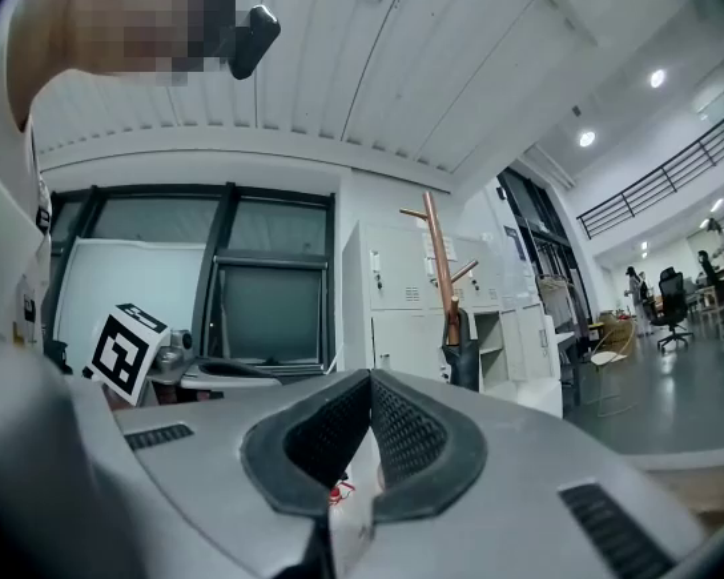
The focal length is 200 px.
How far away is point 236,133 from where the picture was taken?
1214 mm

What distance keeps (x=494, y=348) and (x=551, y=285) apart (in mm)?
1792

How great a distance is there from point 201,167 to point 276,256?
1037mm

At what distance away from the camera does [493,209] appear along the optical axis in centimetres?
211.6

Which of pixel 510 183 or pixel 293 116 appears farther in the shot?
pixel 510 183

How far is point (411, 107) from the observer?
1.160 m

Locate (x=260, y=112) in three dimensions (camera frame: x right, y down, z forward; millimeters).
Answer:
(-811, -1344, 1119)

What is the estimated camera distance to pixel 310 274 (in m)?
1.579

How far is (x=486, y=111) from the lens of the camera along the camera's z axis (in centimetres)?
110.2

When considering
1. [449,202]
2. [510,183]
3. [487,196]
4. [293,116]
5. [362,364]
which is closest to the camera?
[362,364]

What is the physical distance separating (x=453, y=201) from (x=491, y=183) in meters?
1.167

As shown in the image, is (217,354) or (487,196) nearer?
(217,354)

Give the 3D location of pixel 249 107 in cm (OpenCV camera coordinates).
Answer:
(-87.8, -135.4, 105.4)

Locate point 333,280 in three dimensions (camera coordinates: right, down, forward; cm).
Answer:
(-21.5, -6.9, 149.8)

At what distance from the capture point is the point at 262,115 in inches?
45.43

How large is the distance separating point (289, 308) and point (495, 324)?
1.469 m

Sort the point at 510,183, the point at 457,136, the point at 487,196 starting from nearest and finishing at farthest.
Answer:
the point at 457,136
the point at 487,196
the point at 510,183

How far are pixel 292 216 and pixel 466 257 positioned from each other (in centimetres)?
151.0

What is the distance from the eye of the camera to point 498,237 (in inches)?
50.95

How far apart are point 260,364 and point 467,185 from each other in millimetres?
2464

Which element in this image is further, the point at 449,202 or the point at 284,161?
the point at 449,202

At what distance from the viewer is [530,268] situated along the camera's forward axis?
205.2 cm

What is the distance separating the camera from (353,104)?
1148 millimetres
